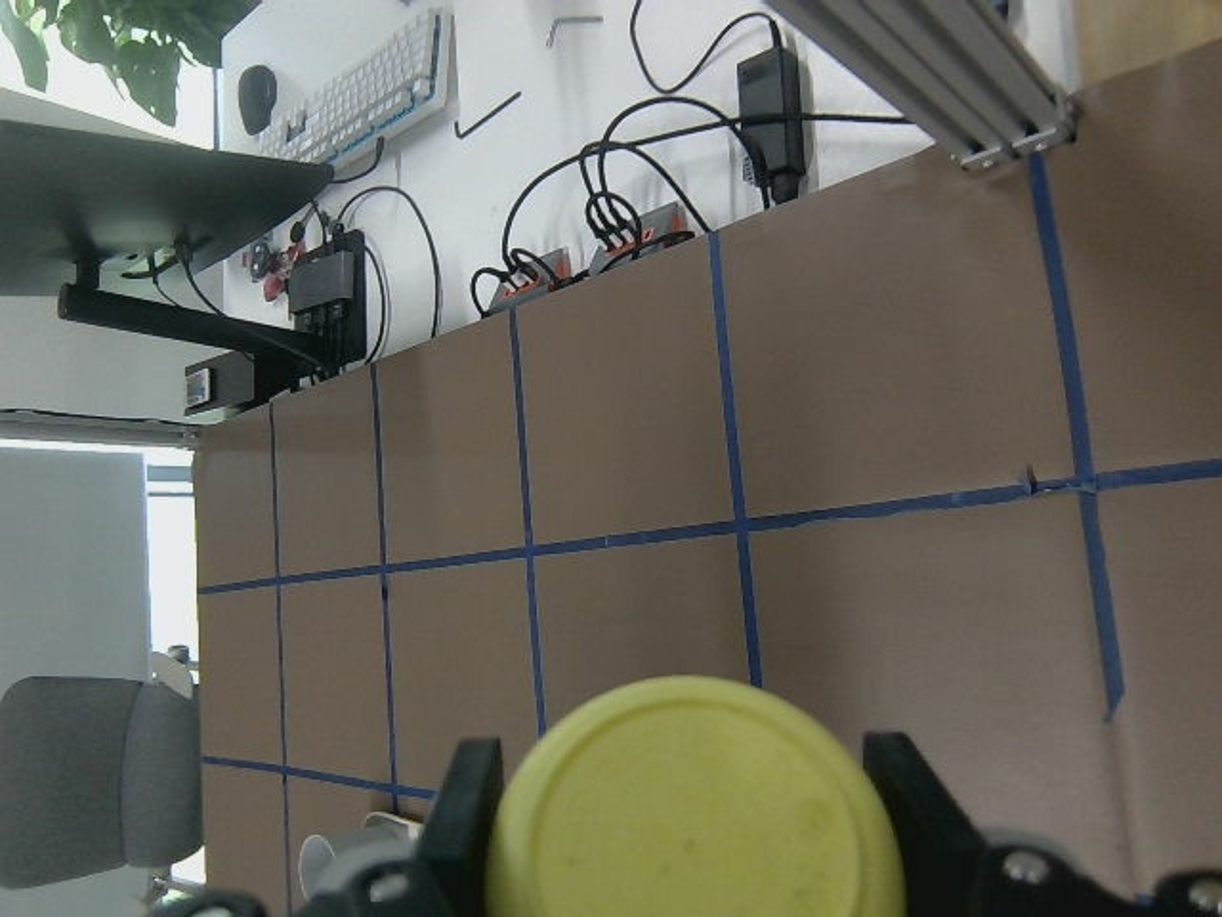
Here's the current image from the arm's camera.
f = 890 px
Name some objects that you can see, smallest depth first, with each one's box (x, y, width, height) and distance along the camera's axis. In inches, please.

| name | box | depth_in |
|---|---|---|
| aluminum profile beam | [771, 0, 302, 168] | 17.9 |
| black power adapter | [737, 46, 71, 157] | 29.5 |
| black monitor | [0, 120, 332, 174] | 34.0 |
| white keyboard | [258, 10, 195, 158] | 42.8 |
| black computer mouse | [239, 65, 38, 71] | 54.2 |
| gray office chair | [0, 676, 202, 212] | 72.1 |

